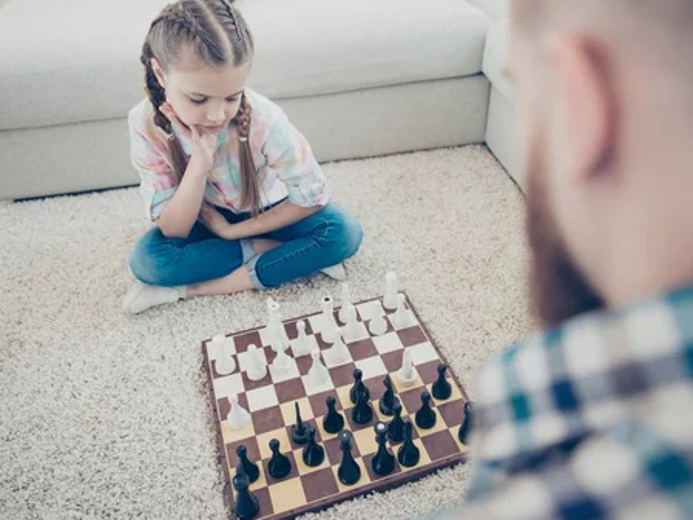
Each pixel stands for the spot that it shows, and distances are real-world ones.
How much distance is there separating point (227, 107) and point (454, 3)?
1.07 meters

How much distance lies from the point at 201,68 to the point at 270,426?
28.7 inches

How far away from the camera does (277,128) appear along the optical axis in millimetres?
1572

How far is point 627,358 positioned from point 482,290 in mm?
1327

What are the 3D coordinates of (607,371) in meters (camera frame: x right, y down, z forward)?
(0.15, 0.06, 0.37)

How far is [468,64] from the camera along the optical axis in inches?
82.2

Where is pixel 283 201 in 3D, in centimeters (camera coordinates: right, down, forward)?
(-16, -15, 171)

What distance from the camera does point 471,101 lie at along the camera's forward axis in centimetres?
219

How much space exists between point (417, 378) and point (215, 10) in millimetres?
881

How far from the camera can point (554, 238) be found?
0.44m

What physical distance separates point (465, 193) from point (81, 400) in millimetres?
1227

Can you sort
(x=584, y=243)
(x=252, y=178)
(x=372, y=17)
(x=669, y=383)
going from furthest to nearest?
(x=372, y=17) → (x=252, y=178) → (x=584, y=243) → (x=669, y=383)

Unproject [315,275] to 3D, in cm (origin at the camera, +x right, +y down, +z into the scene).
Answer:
(-8, 4, 177)

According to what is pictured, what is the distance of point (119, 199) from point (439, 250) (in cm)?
103

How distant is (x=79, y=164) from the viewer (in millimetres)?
2095

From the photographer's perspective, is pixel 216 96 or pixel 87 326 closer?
pixel 216 96

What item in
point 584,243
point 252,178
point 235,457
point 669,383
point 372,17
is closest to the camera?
point 669,383

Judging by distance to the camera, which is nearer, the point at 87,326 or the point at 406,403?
the point at 406,403

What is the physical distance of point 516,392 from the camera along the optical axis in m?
0.43

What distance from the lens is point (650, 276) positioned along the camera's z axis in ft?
1.20

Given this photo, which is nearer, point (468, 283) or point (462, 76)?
point (468, 283)

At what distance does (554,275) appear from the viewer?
454 millimetres

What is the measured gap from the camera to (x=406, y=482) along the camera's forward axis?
4.04ft
